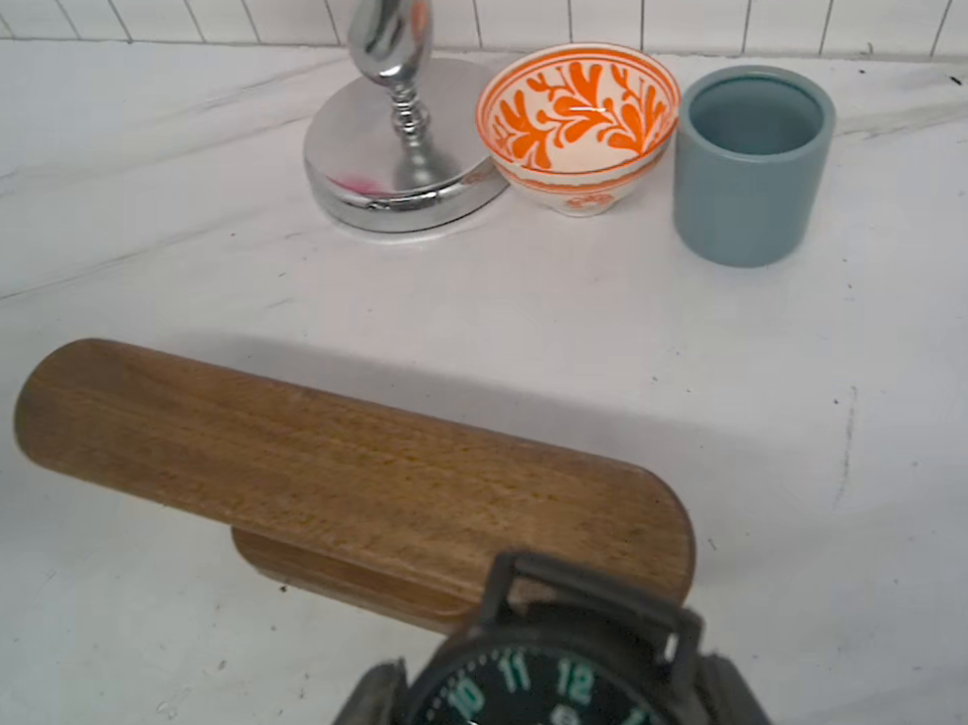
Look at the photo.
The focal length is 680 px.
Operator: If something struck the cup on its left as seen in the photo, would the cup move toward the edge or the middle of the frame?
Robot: the edge
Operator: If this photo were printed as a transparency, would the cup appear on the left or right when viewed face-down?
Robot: left
